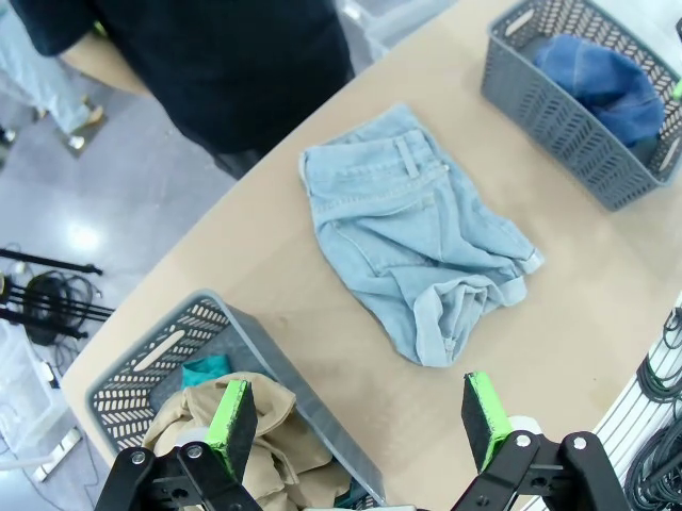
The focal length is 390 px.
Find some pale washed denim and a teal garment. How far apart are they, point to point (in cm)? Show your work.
Pale washed denim: pixel (408, 234), depth: about 43.9 cm
Teal garment: pixel (197, 372), depth: about 45.5 cm
Difference across the image: about 31.2 cm
Depth difference = 45.5 - 43.9 = 1.6 cm
Straight-line distance = sqrt(difference across the image^2 + depth difference^2) = sqrt(31.2^2 + 1.6^2) = 31.2 cm
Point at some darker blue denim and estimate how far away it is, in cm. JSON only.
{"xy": [600, 77], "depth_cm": 36.4}
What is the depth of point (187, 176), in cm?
154.4
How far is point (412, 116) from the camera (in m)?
0.494
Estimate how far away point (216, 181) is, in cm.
151.8
